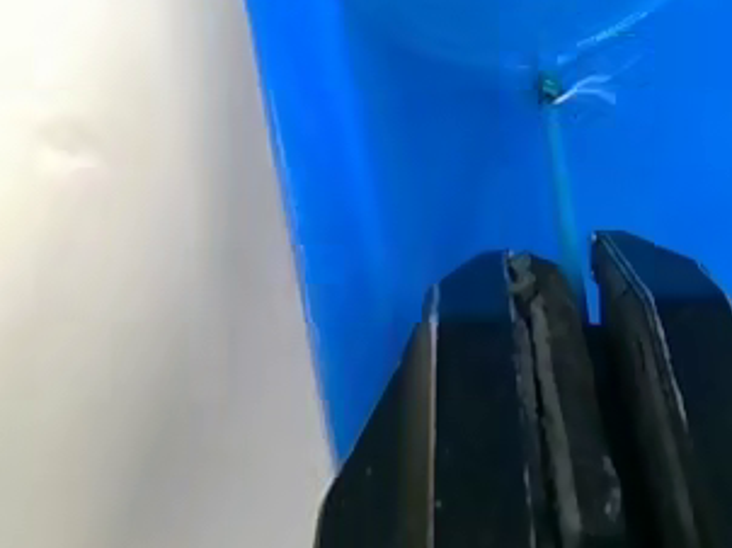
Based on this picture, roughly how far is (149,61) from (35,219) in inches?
1.46

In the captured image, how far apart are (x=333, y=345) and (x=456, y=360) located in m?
0.03

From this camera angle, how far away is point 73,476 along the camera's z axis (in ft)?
0.58

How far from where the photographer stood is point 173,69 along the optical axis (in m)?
0.19

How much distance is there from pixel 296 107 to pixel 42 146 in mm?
108

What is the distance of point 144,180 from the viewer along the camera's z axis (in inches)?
7.39

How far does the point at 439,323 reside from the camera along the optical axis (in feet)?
0.24

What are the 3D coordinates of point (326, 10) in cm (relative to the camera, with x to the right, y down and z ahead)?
(-0.4, -2.8, 10.1)

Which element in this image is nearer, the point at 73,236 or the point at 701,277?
the point at 701,277

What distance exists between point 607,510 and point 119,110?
0.501 feet

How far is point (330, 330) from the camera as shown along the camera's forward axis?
0.09 m

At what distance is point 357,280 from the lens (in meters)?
0.09

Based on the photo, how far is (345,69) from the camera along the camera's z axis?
0.328ft

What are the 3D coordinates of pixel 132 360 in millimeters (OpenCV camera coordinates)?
(-42, 15, 180)

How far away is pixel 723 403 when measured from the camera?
0.206 feet

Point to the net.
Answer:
(561, 170)

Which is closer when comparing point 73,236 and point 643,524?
point 643,524
